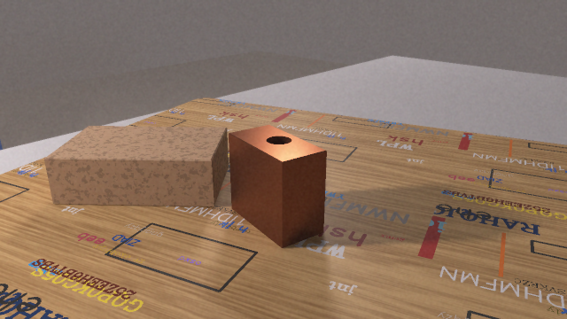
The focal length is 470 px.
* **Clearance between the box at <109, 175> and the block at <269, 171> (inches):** 0.5
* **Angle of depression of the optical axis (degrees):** 22
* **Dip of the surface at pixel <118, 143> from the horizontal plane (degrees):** 0
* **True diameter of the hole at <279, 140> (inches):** 0.6
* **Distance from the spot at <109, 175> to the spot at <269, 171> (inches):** 4.8
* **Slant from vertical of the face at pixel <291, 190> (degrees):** 0
